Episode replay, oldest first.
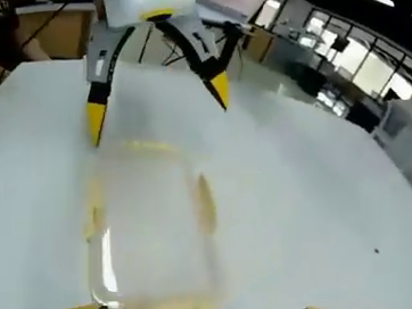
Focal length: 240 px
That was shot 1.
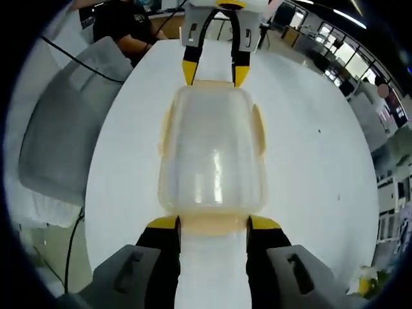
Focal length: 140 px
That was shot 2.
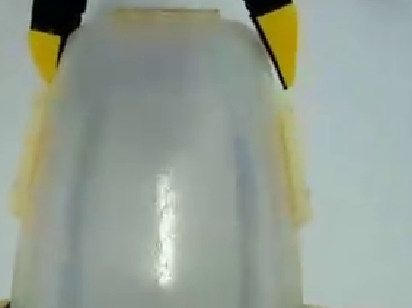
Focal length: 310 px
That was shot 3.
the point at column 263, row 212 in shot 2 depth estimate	0.213 meters
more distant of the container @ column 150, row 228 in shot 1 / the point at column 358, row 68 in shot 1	The point at column 358, row 68 in shot 1
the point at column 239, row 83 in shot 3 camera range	0.136 meters
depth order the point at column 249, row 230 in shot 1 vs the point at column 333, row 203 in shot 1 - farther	The point at column 333, row 203 in shot 1
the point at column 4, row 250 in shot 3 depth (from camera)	0.155 meters
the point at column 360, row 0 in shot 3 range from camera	0.344 meters
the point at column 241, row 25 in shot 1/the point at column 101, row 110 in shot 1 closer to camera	The point at column 101, row 110 in shot 1
